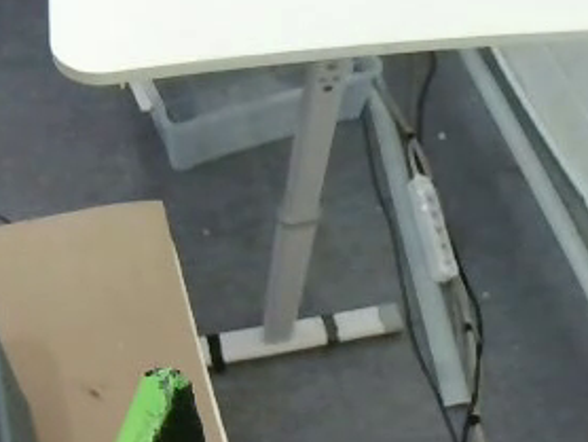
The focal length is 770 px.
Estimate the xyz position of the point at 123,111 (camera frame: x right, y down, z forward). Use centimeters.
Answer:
(-41.2, -25.8, 182.1)

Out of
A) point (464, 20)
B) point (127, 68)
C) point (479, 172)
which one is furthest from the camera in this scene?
point (479, 172)

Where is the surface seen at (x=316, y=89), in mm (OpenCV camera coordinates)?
(24, -153, 901)

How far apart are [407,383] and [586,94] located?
2.462 ft

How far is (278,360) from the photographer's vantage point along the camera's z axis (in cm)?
148.6

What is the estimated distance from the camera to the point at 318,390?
4.778 feet

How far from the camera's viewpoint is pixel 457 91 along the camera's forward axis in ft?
6.397

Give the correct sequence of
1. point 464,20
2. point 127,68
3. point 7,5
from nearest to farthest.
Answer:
point 127,68 → point 464,20 → point 7,5

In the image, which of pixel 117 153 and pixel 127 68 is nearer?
pixel 127 68

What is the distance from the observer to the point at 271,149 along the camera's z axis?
5.878ft

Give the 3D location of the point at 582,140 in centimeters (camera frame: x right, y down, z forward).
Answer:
(64.6, -18.3, 165.7)

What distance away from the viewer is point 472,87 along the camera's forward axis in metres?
1.958

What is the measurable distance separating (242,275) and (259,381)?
237 millimetres

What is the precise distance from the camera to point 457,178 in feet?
5.865

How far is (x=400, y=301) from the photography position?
1.597 metres

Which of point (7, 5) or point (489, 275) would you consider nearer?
point (489, 275)

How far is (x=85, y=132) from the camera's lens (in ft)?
5.821

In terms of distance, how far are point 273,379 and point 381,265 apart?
35.9 cm

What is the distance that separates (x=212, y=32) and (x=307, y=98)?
0.243m

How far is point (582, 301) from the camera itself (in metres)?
1.614

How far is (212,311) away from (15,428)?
117.4 cm

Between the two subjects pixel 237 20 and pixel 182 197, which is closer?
pixel 237 20

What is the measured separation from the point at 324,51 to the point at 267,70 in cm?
112.9
